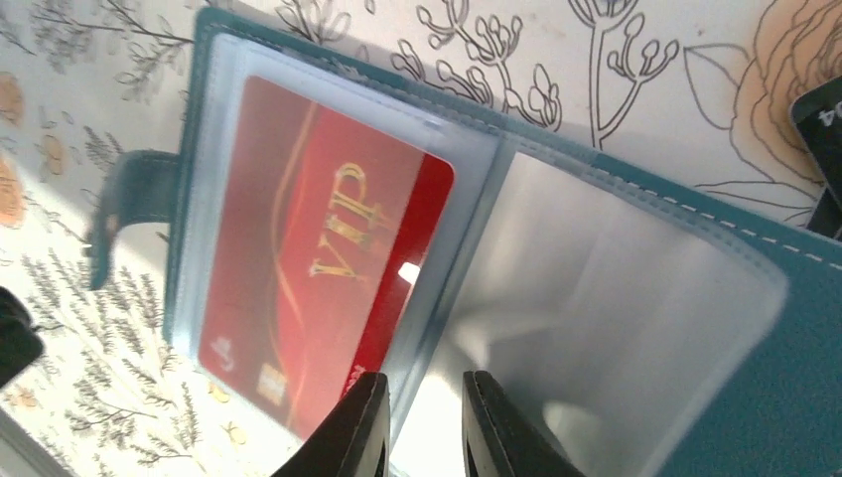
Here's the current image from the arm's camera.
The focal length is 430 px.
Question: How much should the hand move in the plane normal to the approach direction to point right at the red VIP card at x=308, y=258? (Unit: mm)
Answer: Left: 29 mm, up: 25 mm

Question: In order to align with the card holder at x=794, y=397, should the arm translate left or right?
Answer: Right

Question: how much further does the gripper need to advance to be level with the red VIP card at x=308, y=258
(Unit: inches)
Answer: 0.6 in

